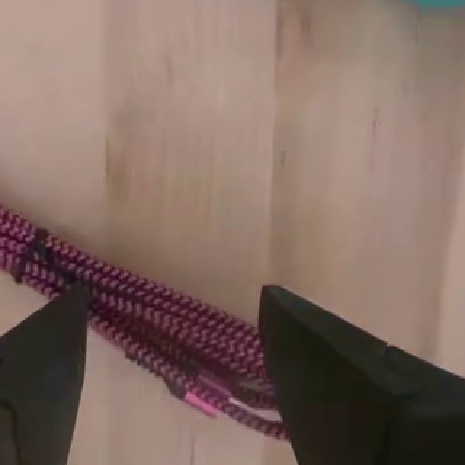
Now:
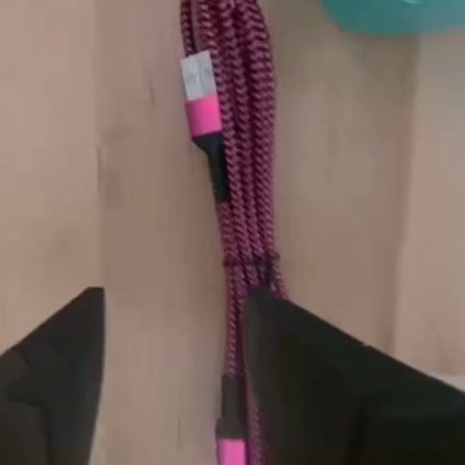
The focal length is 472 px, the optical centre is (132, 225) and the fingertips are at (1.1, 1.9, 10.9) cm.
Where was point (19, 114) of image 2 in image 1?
[15, 93]
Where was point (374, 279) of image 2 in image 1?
[417, 286]
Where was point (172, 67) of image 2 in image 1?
[191, 37]
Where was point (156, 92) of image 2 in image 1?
[173, 63]
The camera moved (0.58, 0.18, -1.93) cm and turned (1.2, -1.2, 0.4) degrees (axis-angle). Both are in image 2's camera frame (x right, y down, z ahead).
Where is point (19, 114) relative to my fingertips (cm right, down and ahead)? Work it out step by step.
In image 1: (15, 93)
Lens distortion: small
Without the rotation = (15, 93) rotated by (-1.2, 1.2, -0.4) degrees = (25, 105)
Parallax in y = 105 - 114 = -9 px, too small to triangulate
Depth by eye ≈ 15.5 cm
Right of the camera = (x - centre x) · depth / focal length = (19 - 132) · 15.5 / 472 = -3.7 cm
Down from the camera = (y - centre y) · depth / focal length = (114 - 225) · 15.5 / 472 = -3.6 cm
From the fingertips = (right, down, depth) - fingertips = (-3.7, -3.6, 15.5) - (1.1, 1.9, 10.9) = (-4.8, -5.5, 4.6) cm
Between the fingers? no
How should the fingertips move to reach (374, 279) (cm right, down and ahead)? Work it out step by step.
In image 1: (417, 286)
Lens distortion: small
Without the rotation = (417, 286) rotated by (-1.2, 1.2, -0.4) degrees = (432, 295)
Parallax in x = 432 - 374 = 58 px
Pixels from centre = 432 - 132 = 300 px
Depth = (focal length · move right - pixels from centre · move ahead) / parallax = (472 · 0.58 - 300 · (-1.93)) / 58 = (273.76 - (-579)) / 58 = 852.76 / 58 = 14.7 cm
Right of the camera = (x - centre x) · depth / focal length = (374 - 132) · 14.7 / 472 = 7.5 cm
Down from the camera = (y - centre y) · depth / focal length = (279 - 225) · 14.7 / 472 = 1.7 cm
From the fingertips = (right, down, depth) - fingertips = (7.5, 1.7, 14.7) - (1.1, 1.9, 10.9) = (6.4, -0.2, 3.8) cm
Between the fingers? no
